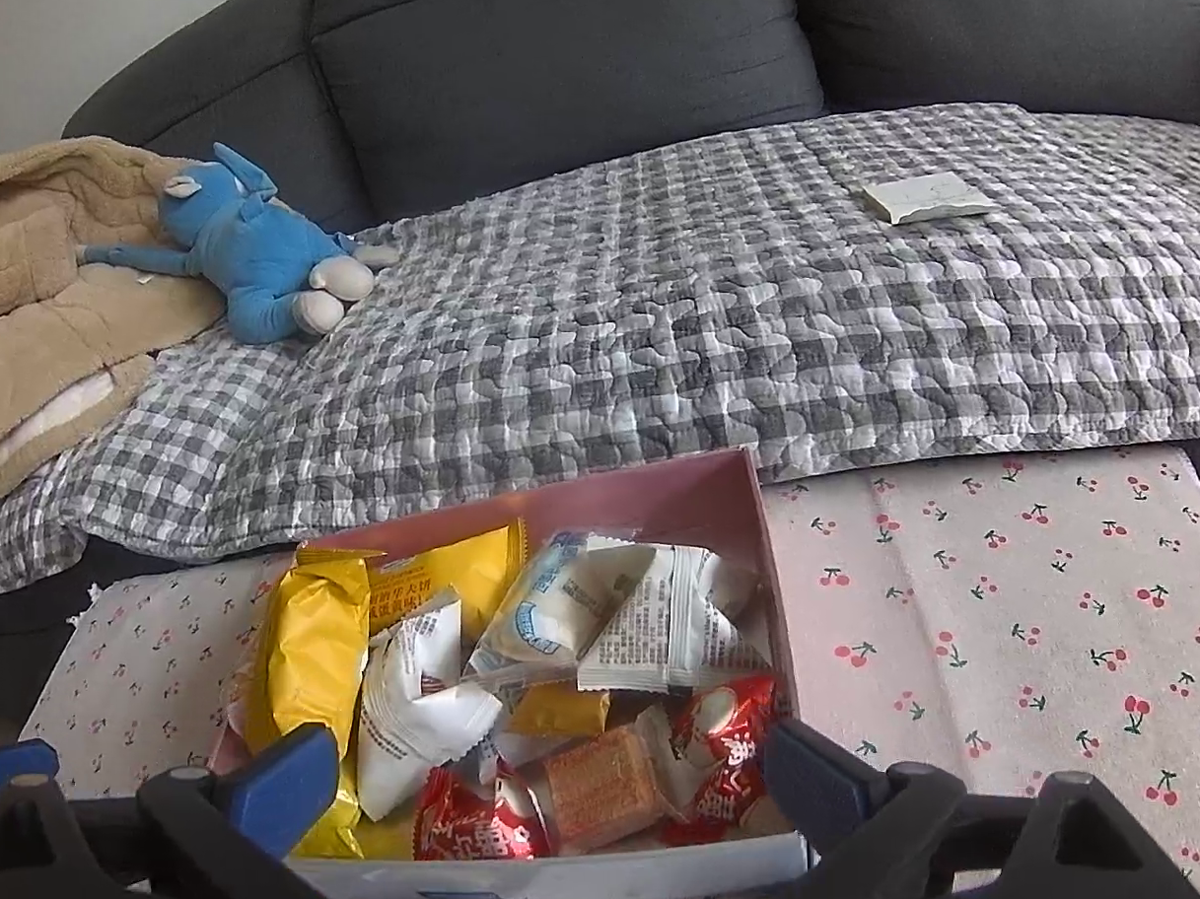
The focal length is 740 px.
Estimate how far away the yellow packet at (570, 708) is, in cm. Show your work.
True span ~ 3.9 cm
Endpoints: (513, 707), (609, 710)
Span in pixels = sqrt((609 - 513)**2 + (710 - 707)**2) = 96 px
Depth = focal length * true span / span in pixels = 740 * 3.9 / 96 = 30.1 cm
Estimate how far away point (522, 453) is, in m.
0.412
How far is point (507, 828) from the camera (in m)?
0.243
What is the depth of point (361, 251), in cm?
70.0
